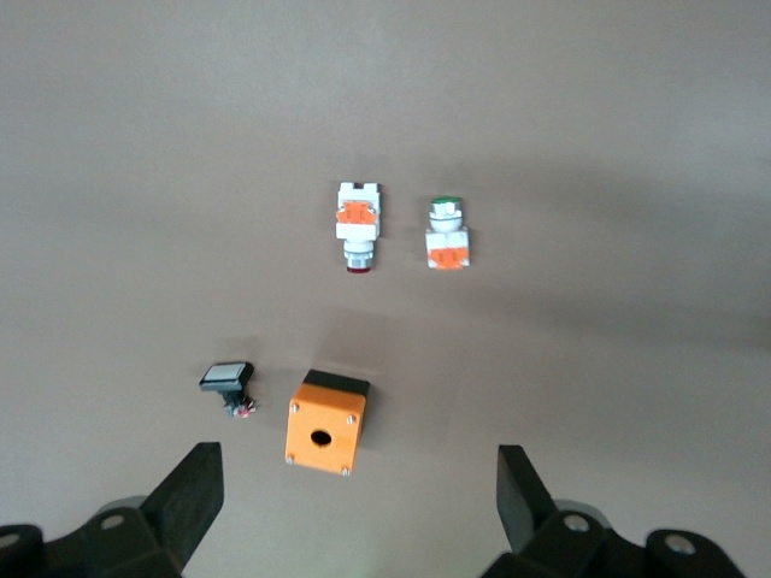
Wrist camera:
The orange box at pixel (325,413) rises 2.5 inches from the tabletop.
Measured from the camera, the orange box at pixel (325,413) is 18.1 inches away.
